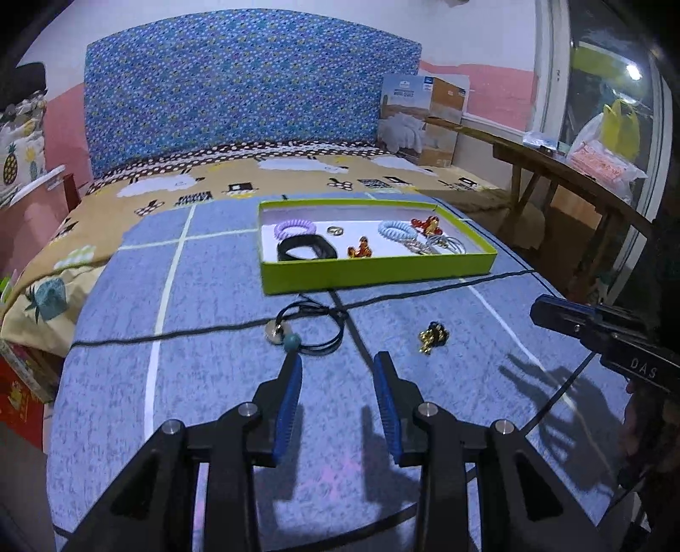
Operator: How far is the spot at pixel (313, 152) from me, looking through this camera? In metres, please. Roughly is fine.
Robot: 1.16 metres
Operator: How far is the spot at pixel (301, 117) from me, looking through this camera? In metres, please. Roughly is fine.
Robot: 1.19 metres
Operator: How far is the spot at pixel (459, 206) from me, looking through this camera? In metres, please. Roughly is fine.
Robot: 0.71 metres
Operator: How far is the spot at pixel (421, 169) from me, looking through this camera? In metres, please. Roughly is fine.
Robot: 1.14 metres
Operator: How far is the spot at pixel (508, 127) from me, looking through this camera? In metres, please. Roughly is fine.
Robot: 0.95 metres
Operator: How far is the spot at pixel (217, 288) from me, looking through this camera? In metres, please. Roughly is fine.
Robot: 0.23 metres
